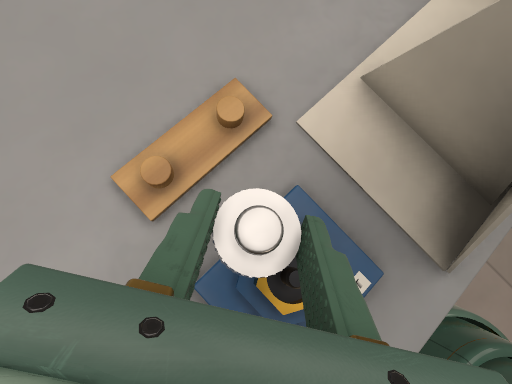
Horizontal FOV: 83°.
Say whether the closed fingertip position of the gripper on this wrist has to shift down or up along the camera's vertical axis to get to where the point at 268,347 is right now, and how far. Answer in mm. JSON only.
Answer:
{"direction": "down", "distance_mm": 17}

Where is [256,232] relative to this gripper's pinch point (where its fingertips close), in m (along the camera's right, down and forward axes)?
(-0.001, 0.005, -0.016)

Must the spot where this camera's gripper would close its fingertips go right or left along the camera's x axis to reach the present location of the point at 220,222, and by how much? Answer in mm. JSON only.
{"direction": "left", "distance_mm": 19}

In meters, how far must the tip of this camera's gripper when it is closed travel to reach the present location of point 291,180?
0.12

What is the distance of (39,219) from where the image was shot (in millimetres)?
228

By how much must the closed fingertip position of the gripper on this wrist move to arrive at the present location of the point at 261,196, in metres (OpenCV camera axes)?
(0.001, -0.012, -0.004)

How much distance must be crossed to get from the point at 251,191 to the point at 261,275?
0.04 metres

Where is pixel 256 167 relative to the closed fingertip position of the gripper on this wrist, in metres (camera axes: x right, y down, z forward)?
(-0.001, -0.036, 0.107)

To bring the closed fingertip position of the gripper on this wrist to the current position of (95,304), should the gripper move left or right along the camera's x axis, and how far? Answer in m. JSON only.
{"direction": "left", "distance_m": 0.033}

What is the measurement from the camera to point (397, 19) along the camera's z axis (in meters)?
0.31

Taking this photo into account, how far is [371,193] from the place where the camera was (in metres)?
0.26

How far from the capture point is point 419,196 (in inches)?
10.60

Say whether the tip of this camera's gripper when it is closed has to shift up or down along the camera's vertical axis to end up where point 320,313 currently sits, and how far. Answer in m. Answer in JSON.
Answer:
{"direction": "down", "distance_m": 0.026}

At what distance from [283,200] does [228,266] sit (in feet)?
0.14

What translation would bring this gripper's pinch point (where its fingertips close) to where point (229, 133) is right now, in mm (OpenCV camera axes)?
(-25, -66, 101)

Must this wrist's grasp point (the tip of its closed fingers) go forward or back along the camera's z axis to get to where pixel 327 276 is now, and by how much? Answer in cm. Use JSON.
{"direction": "back", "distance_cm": 4.6}

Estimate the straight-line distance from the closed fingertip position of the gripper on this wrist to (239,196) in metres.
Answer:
0.02

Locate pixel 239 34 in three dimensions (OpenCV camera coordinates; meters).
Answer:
(-0.016, -0.155, 0.283)

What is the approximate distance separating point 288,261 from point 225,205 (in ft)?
0.14

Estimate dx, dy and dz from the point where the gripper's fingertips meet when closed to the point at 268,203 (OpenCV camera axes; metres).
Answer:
(0.005, -0.008, -0.004)
